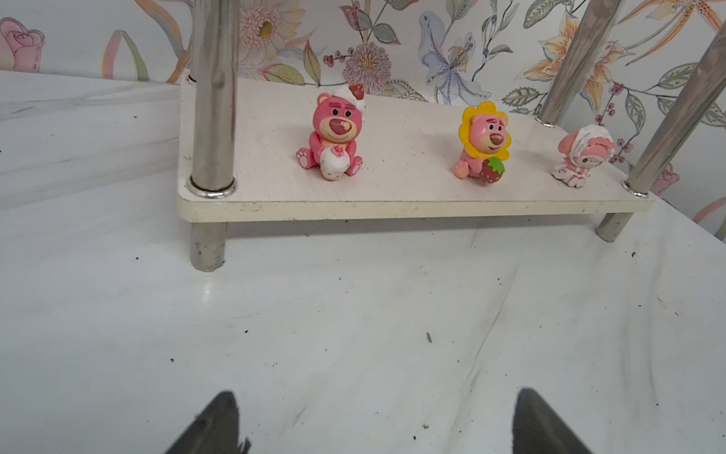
Operator: The surface at (318, 384) closer than the surface at (414, 143)? Answer yes or no.
Robot: Yes
Operator: What's the length of the vector from the surface at (29, 442) to the surface at (336, 281)?
Robot: 188 millimetres
Operator: Say the depth of the surface at (338, 298).
Robot: 310 millimetres
Operator: Less than 1000 millimetres from the camera: is that where the surface at (720, 117) is? Answer yes or no.
Robot: Yes
Operator: closer one? the surface at (29, 442) / the surface at (336, 281)
Robot: The surface at (29, 442)
Operator: Checking: how far is the surface at (680, 313) from my camera right now?
Robot: 410 millimetres
